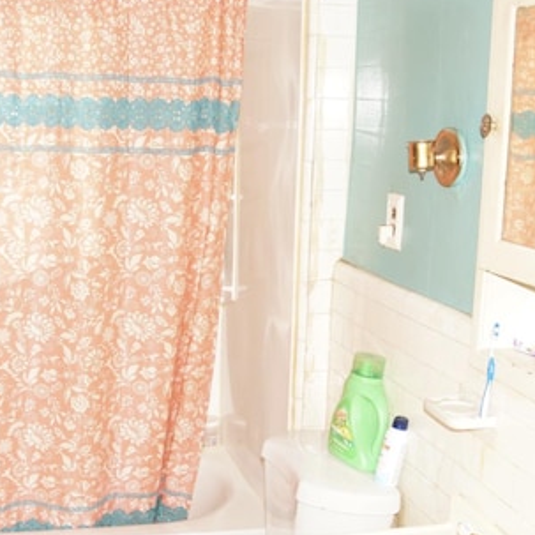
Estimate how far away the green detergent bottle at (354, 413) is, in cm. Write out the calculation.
Edge pixels: (379, 355), (347, 465)
True size parallel to the image plane ~ 29.3 cm
Apparent size = sqrt((379 - 347)**2 + (465 - 355)**2) = 115 px
Focal length ~ 830 px
Distance from the camera = focal length * true size / apparent size = 830 * 29.3 / 115 = 211.5 cm
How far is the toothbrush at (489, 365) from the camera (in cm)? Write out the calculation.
Edge pixels: (496, 321), (482, 420)
True size parallel to the image plane ~ 20.0 cm
Apparent size = sqrt((496 - 482)**2 + (420 - 321)**2) = 100 px
Distance from the camera = focal length * true size / apparent size = 830 * 20.0 / 100 = 166.0 cm
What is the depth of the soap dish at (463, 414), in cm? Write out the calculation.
Edge pixels: (423, 409), (495, 421)
True size parallel to the image plane ~ 15.0 cm
Apparent size = sqrt((495 - 423)**2 + (421 - 409)**2) = 73 px
Distance from the camera = focal length * true size / apparent size = 830 * 15.0 / 73 = 170.5 cm
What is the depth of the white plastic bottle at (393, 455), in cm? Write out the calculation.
Edge pixels: (404, 415), (384, 486)
True size parallel to the image plane ~ 17.6 cm
Apparent size = sqrt((404 - 384)**2 + (486 - 415)**2) = 74 px
Distance from the camera = focal length * true size / apparent size = 830 * 17.6 / 74 = 197.4 cm
